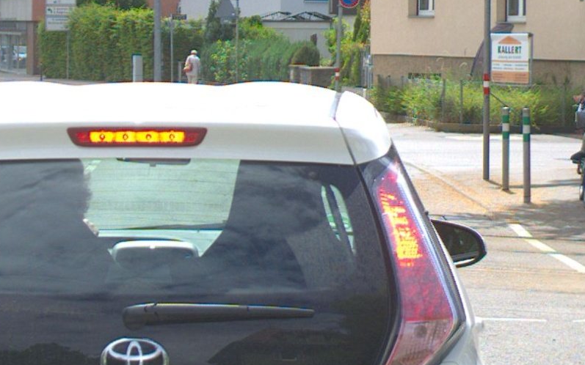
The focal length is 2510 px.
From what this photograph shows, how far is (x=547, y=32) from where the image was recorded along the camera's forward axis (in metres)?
50.1

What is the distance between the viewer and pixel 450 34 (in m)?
56.2

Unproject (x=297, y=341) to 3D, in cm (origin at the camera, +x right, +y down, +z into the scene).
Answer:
(1, 32, 512)

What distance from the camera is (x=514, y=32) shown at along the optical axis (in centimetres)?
5108

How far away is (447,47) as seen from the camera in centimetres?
5628

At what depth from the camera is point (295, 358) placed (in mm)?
5024

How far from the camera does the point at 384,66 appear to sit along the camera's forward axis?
205 feet

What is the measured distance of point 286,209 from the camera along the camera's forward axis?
17.2 ft

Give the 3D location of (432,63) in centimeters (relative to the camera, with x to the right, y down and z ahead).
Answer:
(318, -268, 5699)

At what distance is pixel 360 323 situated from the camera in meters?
5.23

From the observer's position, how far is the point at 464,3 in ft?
182

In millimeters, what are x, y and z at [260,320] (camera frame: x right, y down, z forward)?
(-64, 278, 5100)

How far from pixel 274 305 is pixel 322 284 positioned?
0.17m
